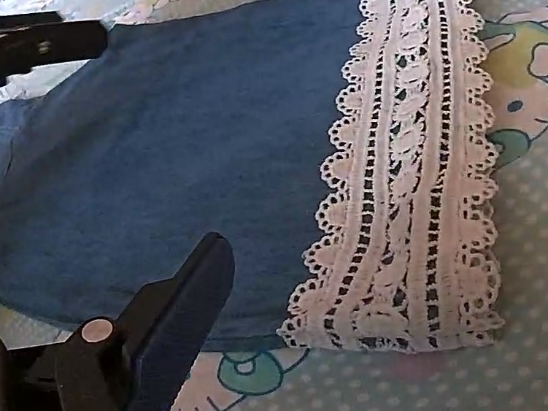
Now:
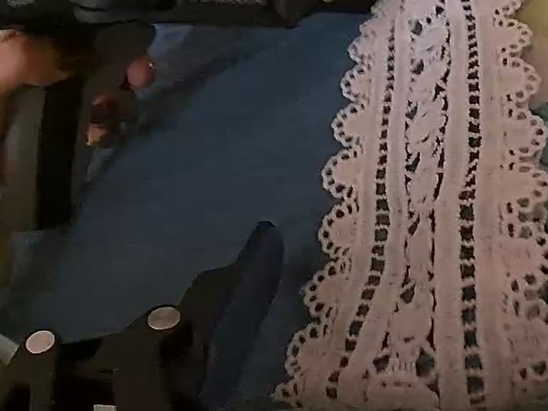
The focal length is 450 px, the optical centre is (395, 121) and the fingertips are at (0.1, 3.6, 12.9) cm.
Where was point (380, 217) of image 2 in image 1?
[366, 206]
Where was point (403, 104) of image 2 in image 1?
[388, 122]
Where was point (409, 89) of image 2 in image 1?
[393, 111]
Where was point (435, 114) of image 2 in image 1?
[416, 133]
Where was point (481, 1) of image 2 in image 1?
[456, 50]
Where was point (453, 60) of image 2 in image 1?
[431, 94]
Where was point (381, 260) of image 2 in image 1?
[368, 237]
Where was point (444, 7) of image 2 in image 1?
[427, 49]
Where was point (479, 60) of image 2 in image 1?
[451, 97]
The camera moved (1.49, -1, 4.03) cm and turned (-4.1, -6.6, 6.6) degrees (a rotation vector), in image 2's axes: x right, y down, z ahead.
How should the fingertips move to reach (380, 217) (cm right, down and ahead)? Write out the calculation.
Same point in image 1: (366, 206)
Lens distortion: small
With the camera's turn undone = (366, 206) rotated by (4.1, 6.6, -6.6) degrees = (426, 173)
Disparity in x = 426 - 380 = 46 px
Pixels from centre = 426 - 395 = 31 px
Depth = (focal length * move right - pixels from centre * move ahead) / disparity = (450 * 1.49 - 31 * 4.03) / 46 = (670.5 - 124.93) / 46 = 545.57 / 46 = 11.9 cm
Right of the camera = (x - centre x) * depth / focal length = (380 - 395) * 11.9 / 450 = -0.4 cm
Down from the camera = (y - centre y) * depth / focal length = (217 - 121) * 11.9 / 450 = 2.5 cm
Offset = (right, down, depth) - fingertips = (-0.4, 2.5, 11.9) - (0.1, 3.6, 12.9) = (-0.5, -1.1, -1.0) cm
Between the fingers? maybe
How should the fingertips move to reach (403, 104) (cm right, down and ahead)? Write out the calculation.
Same point in image 1: (388, 122)
Lens distortion: small
With the camera's turn undone = (388, 122) rotated by (4.1, 6.6, -6.6) degrees = (438, 88)
Disparity in x = 438 - 403 = 35 px
Pixels from centre = 438 - 395 = 43 px
Depth = (focal length * move right - pixels from centre * move ahead) / disparity = (450 * 1.49 - 43 * 4.03) / 35 = (670.5 - 173.29) / 35 = 497.21 / 35 = 14.2 cm
Right of the camera = (x - centre x) * depth / focal length = (403 - 395) * 14.2 / 450 = 0.3 cm
Down from the camera = (y - centre y) * depth / focal length = (104 - 121) * 14.2 / 450 = -0.5 cm
Offset = (right, down, depth) - fingertips = (0.3, -0.5, 14.2) - (0.1, 3.6, 12.9) = (0.2, -4.1, 1.3) cm
Between the fingers? no
